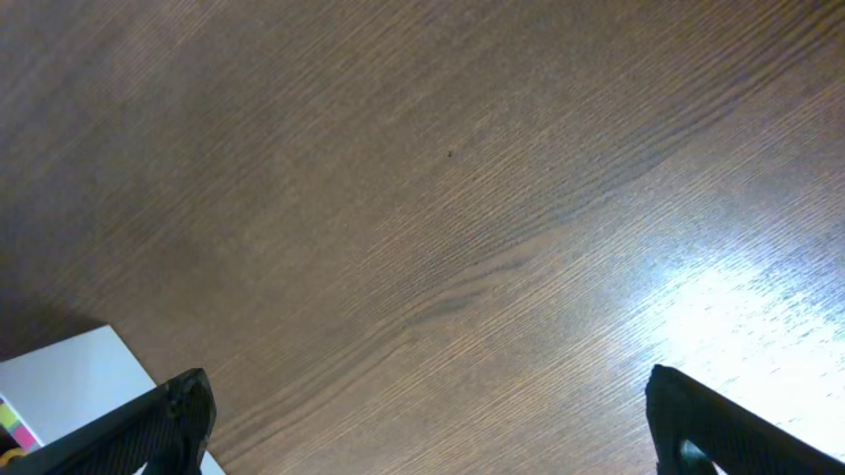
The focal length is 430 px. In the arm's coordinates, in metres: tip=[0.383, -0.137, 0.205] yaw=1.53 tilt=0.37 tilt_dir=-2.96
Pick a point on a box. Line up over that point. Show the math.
Box: pixel (66, 376)
Where the gripper would land: (445, 265)
Error right in the picture ≈ -0.248 m
Error up in the picture ≈ -0.072 m
Picture right, in the arm's axes = (cos(yaw), sin(yaw)) = (cos(1.53), sin(1.53)) = (0.041, 0.999)
Picture up, in the arm's axes = (-sin(yaw), cos(yaw)) = (-0.999, 0.041)
Move = error right × picture right + error up × picture up = -0.248 × (0.041, 0.999) + (-0.072) × (-0.999, 0.041) = (0.062, -0.251) m
Goal = tip + move = (0.383, -0.137) + (0.062, -0.251) = (0.445, -0.388) m
Length of the move = √(0.062² + (-0.251)²) = 0.259 m
Lined up already (within 0.02 m)? 0.259 ≥ 0.02, so no
